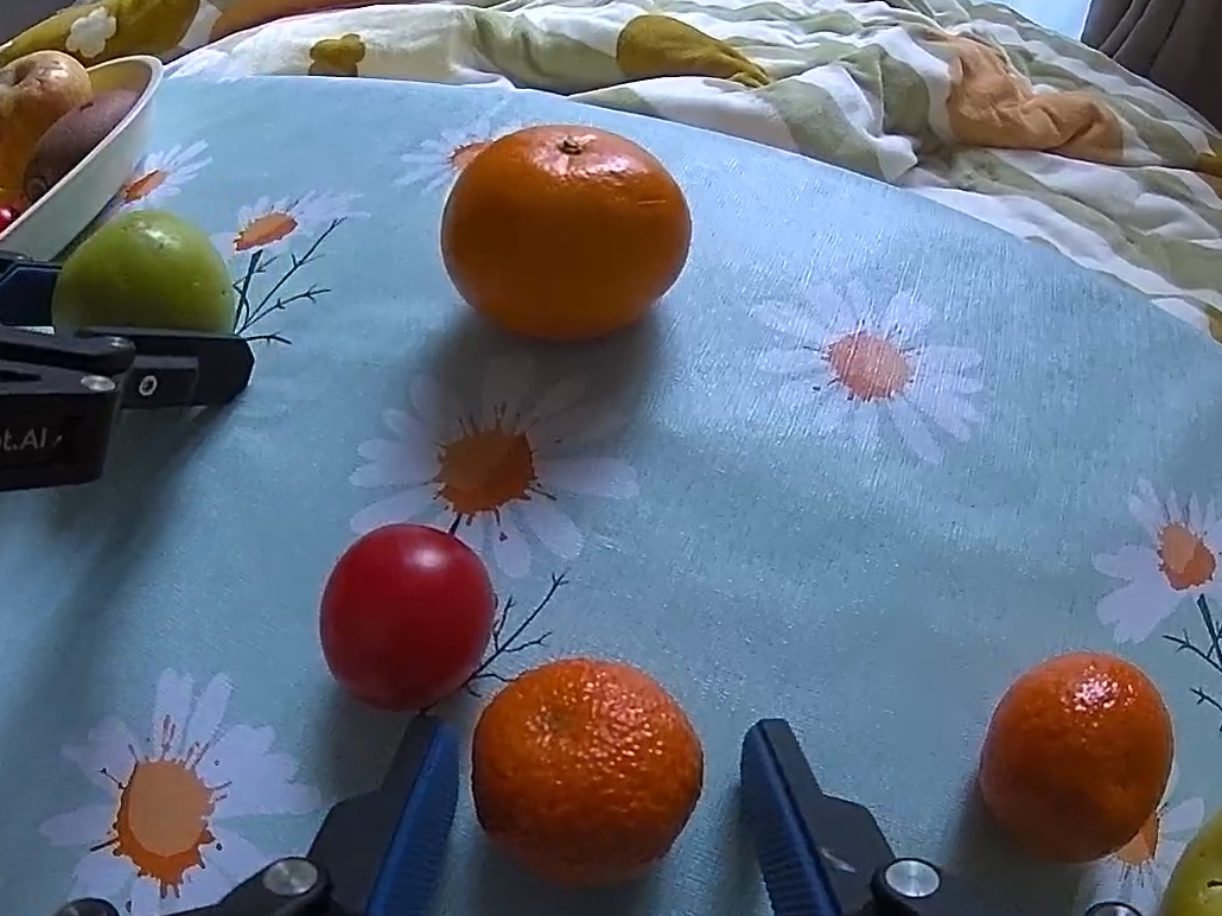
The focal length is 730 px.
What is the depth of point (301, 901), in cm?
7.2
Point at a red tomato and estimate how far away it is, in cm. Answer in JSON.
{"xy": [408, 615], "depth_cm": 11.6}
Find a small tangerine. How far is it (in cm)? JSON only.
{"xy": [585, 773], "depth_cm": 9.7}
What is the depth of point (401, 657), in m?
0.117
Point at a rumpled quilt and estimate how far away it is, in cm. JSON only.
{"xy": [711, 19], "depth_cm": 66.5}
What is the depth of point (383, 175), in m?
0.217
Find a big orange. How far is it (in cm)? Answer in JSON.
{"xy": [566, 228], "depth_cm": 14.0}
